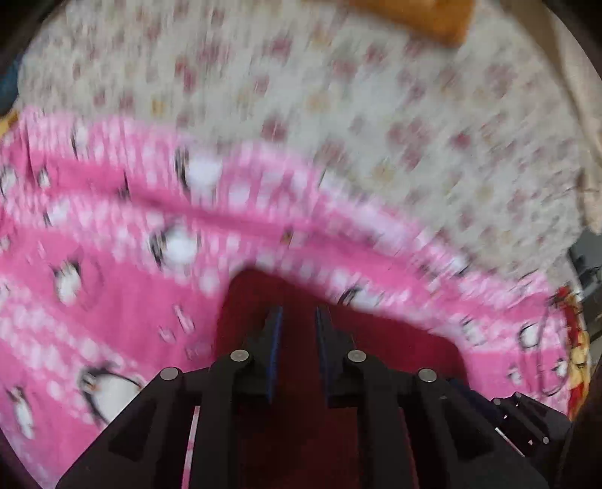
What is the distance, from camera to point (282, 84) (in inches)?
7.61

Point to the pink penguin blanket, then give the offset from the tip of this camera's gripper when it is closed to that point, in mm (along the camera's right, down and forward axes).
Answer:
(113, 293), offset (-150, -1, 8)

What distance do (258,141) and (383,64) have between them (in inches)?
6.97

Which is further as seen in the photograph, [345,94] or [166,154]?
[345,94]

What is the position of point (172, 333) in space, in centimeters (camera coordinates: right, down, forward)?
(-9.4, 5.9, 14.2)

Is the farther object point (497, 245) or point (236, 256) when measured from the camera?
point (497, 245)

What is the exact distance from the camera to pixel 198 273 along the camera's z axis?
0.184 m

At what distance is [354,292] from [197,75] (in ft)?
0.943

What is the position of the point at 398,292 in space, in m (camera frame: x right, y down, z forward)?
(0.106, 0.044, 0.236)

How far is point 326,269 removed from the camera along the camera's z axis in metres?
0.221

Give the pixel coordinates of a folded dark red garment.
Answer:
[394, 350]

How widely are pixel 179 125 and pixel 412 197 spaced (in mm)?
263

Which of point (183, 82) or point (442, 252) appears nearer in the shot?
point (183, 82)

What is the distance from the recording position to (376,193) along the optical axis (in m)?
0.223

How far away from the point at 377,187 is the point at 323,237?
7.8cm

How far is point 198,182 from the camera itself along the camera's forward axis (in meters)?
0.177

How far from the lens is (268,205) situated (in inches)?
8.12

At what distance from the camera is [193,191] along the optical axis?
0.182m

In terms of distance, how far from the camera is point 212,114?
0.191 m
